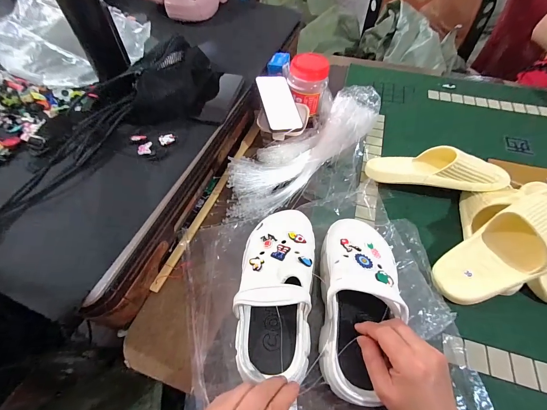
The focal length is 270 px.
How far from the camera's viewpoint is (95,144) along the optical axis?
0.474 meters

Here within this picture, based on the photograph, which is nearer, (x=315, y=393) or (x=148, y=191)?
(x=315, y=393)

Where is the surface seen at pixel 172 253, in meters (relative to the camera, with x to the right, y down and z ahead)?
(-0.178, 0.086, 0.479)

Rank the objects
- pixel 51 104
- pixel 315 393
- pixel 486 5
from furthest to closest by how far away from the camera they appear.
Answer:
pixel 486 5 > pixel 51 104 > pixel 315 393

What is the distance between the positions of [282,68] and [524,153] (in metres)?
0.595

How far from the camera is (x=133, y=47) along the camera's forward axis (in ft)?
2.164

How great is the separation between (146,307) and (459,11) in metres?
1.534

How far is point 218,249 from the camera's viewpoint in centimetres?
48.3

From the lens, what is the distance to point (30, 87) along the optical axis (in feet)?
1.745

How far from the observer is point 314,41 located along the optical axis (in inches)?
41.49

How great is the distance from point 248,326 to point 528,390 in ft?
1.281

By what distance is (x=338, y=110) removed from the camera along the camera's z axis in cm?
64.8

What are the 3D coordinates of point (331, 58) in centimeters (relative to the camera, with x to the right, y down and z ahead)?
(18.0, -45.9, 85.0)

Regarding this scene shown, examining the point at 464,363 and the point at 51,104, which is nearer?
the point at 464,363

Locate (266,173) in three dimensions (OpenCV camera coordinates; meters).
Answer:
(-0.014, -0.063, 0.546)

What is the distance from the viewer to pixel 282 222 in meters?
0.445

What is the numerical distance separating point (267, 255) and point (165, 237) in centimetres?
18.1

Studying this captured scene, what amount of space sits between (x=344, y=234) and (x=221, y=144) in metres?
0.305

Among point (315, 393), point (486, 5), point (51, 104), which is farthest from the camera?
point (486, 5)

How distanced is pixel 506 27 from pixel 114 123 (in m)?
1.315

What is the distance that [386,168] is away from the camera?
1.856 ft

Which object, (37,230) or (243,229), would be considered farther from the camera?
(243,229)

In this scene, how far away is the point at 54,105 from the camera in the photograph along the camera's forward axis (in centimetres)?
51.3
